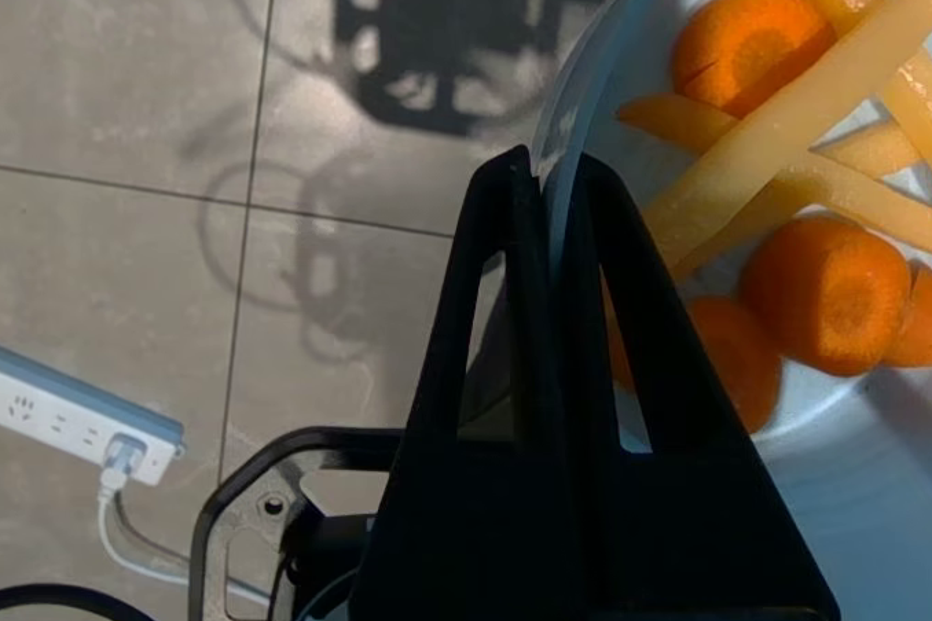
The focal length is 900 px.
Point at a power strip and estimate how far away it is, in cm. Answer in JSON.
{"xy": [17, 393], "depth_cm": 78.9}
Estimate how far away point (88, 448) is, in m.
0.813
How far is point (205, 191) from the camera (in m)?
0.757
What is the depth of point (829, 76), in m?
0.144
